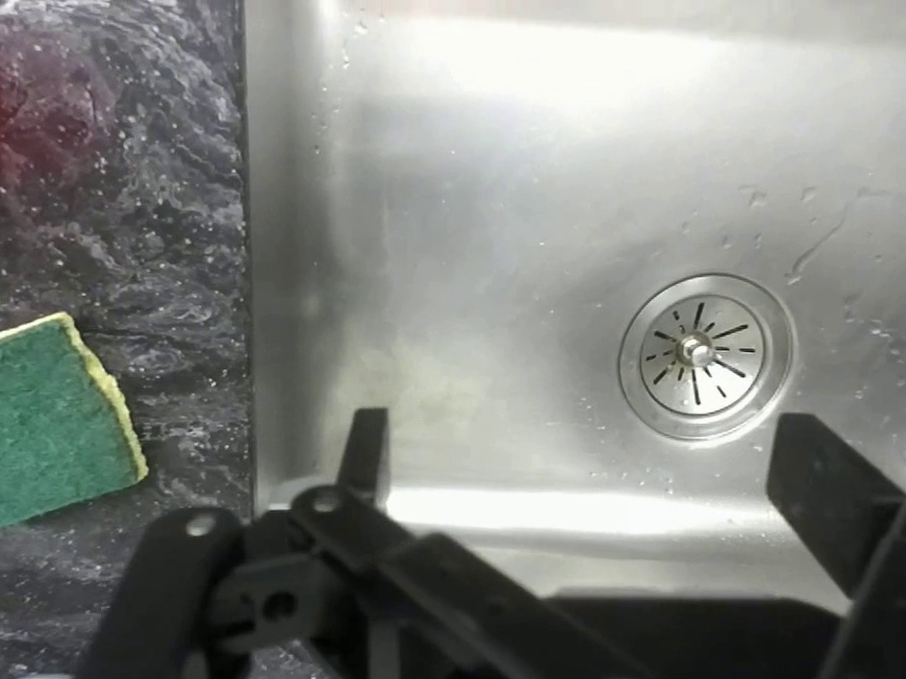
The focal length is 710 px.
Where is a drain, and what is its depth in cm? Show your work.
Pixel: (705, 359)
Edges: (643, 418), (768, 293)
Apparent size = √((768 − 643)² + (418 − 293)²) = 177 px
Physical size ≈ 11.1 cm
Depth = focal length × physical size ÷ apparent size = 710 × 11.1 ÷ 177 = 44.5 cm
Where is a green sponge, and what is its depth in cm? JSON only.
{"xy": [16, 392], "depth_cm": 29.1}
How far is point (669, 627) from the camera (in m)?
0.090
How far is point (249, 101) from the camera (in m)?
0.280
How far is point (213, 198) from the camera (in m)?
0.280
